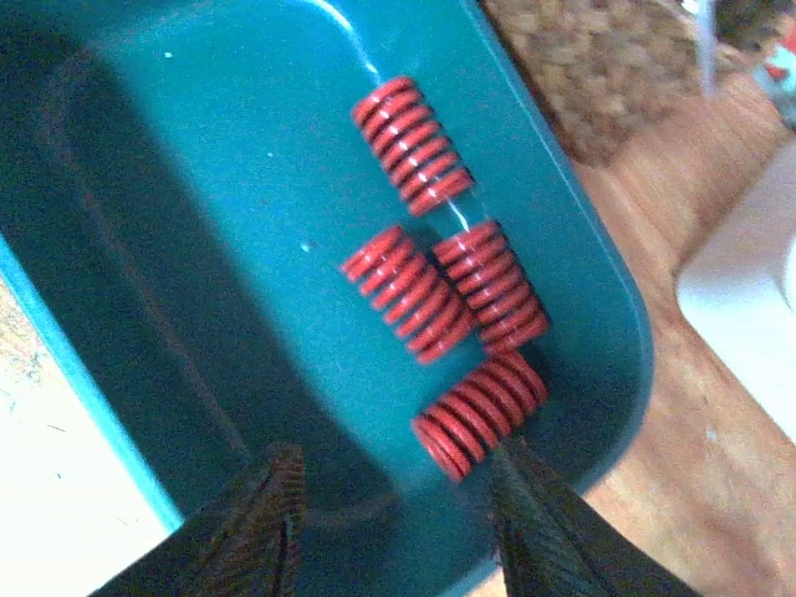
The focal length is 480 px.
Q1. the glossy red coil spring at [402, 131] broader than 11 mm
Yes or no?
A1. Yes.

Q2. Looking at this picture, how long is the glossy red coil spring at [402, 131] (millimeters)? Leave out the unit.
A2. 52

Q3. From the camera, how far is the large spring at [490, 403] (millimeters)? Leave out the unit.
A3. 189

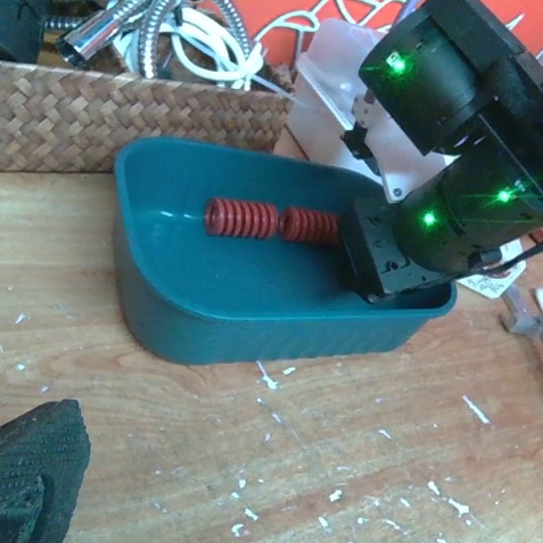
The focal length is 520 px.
Q4. the large spring at [230, 217] broader than 44 mm
Yes or no?
A4. No.

Q5. Looking at this picture, how long is the large spring at [230, 217] (millimeters)? Leave out the unit.
A5. 57

Q6. From the camera, how far is the teal tray (millimeters)? Leave out the unit.
A6. 281

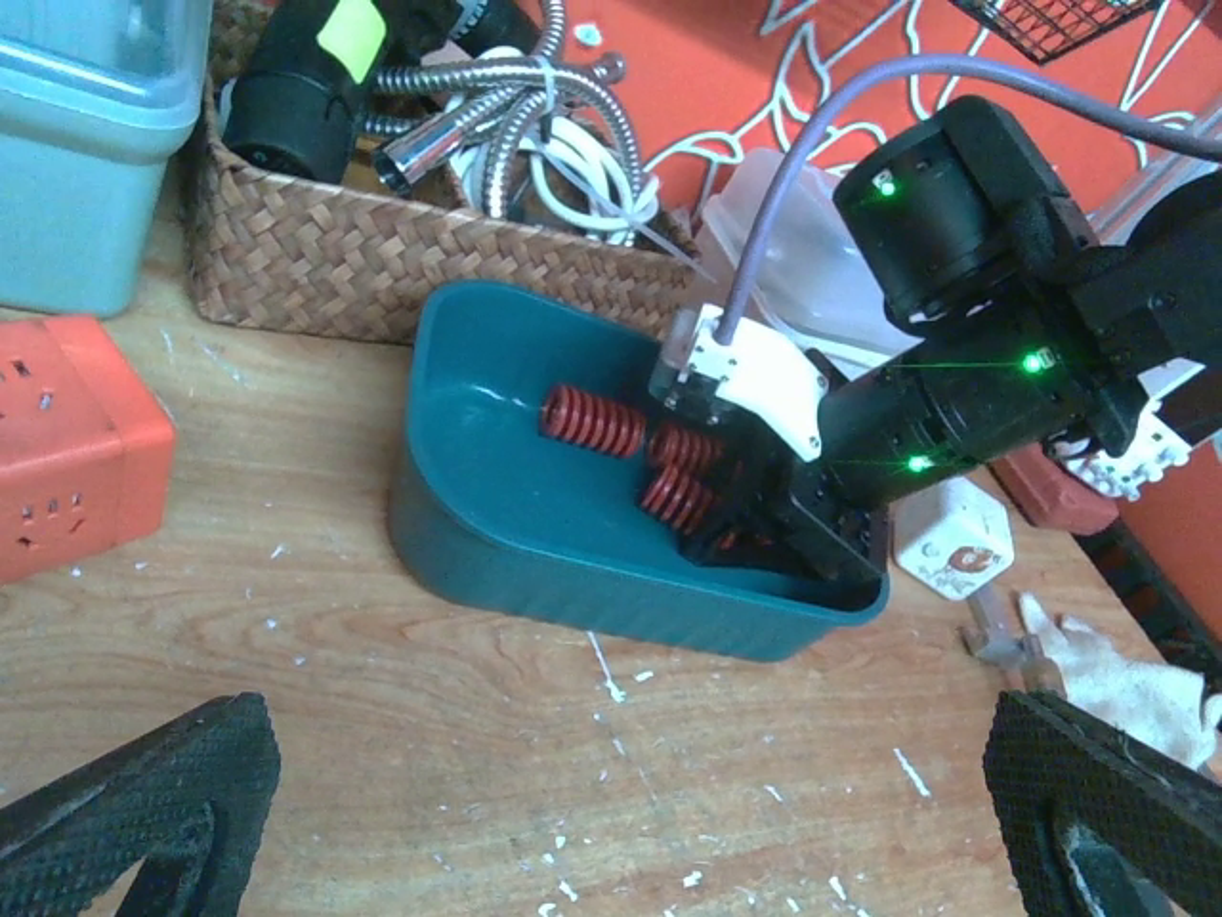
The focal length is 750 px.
Q7. From the camera, how far is the large spring at [579, 419] (millimeters)? Leave out the unit.
A7. 397

